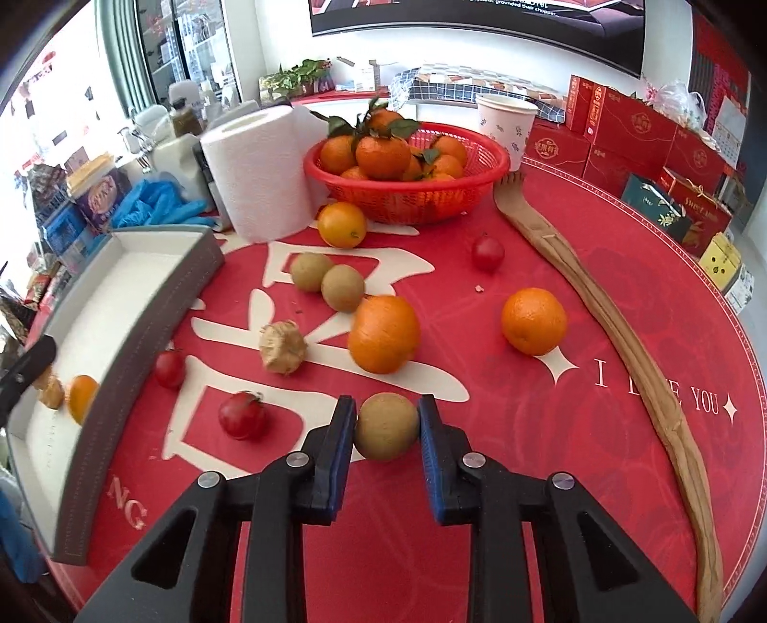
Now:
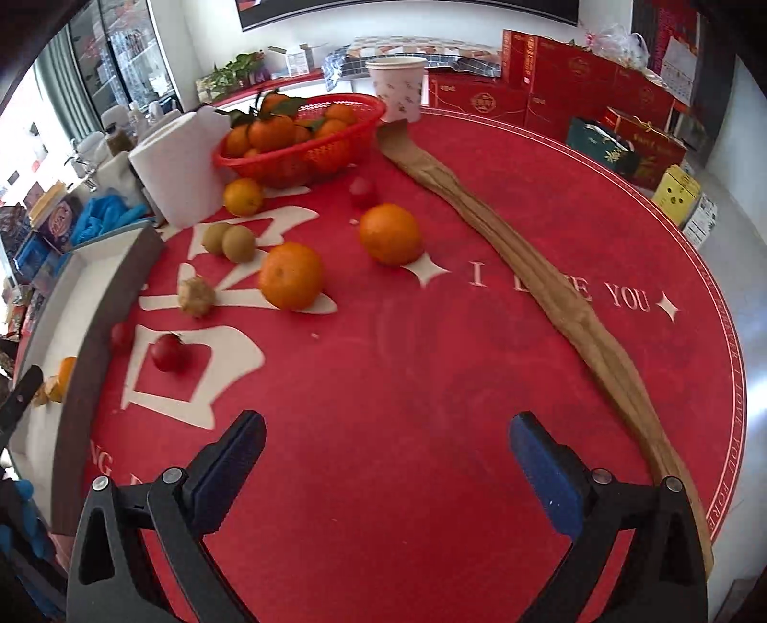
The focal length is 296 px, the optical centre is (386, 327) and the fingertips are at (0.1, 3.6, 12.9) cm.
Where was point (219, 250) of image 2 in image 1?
[315, 289]
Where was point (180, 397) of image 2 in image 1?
[250, 469]
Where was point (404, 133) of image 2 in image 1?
[516, 187]
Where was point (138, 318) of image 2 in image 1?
[191, 346]
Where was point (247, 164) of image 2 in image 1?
[352, 187]
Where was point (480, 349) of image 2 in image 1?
[600, 457]
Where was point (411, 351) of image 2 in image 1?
[545, 459]
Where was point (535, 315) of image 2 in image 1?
[642, 420]
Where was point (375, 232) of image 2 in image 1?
[524, 319]
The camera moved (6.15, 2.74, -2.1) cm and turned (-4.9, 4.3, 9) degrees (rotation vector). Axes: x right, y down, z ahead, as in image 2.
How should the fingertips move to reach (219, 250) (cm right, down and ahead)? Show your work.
In image 1: (315, 289)
Lens distortion: too large to triangulate
Depth ~ 19.2 cm
Right of the camera ~ -12.6 cm
Down from the camera ~ -5.8 cm
From the fingertips = (right, down, depth) - fingertips = (-12.6, -5.8, 19.2) - (0.1, 3.6, 12.9) = (-12.7, -9.4, 6.3) cm
Between the fingers? no
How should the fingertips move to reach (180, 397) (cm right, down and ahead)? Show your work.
In image 1: (250, 469)
Lens distortion: too large to triangulate
Depth ~ 14.4 cm
Right of the camera ~ -12.5 cm
Down from the camera ~ 4.2 cm
From the fingertips = (right, down, depth) - fingertips = (-12.5, 4.2, 14.4) - (0.1, 3.6, 12.9) = (-12.6, 0.6, 1.5) cm
Between the fingers? no
